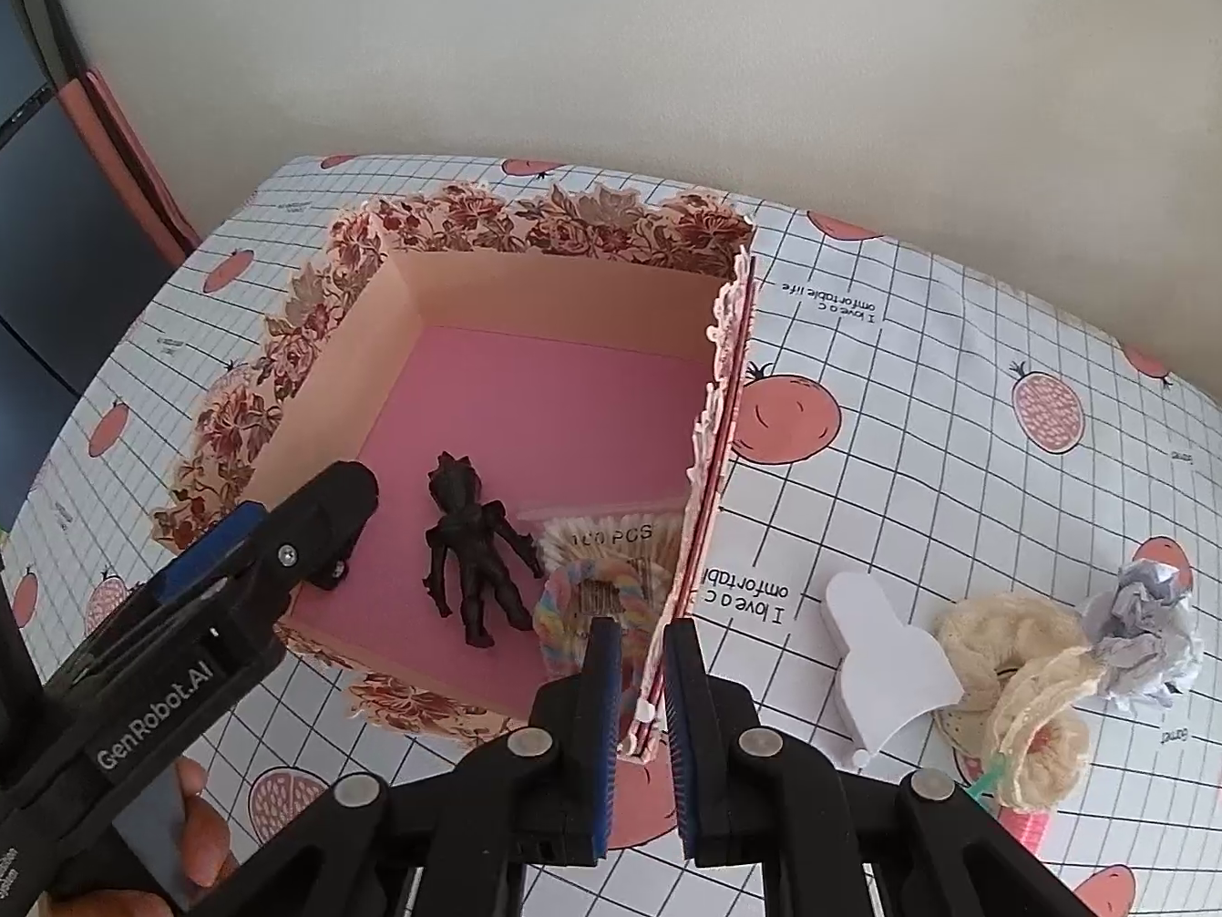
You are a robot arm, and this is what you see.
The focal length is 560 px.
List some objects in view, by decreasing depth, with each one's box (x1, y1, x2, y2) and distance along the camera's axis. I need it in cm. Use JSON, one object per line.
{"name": "pink floral box", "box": [152, 183, 753, 757], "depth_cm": 34.6}
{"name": "black figurine", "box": [424, 452, 544, 648], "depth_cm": 27.2}
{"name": "colorful braided ring", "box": [533, 559, 657, 685], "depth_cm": 23.8}
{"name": "white plastic scoop", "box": [822, 572, 963, 768], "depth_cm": 22.4}
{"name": "beige scrunchie", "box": [935, 594, 1102, 811], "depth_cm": 22.4}
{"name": "pink plastic object", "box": [997, 807, 1051, 855], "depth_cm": 17.7}

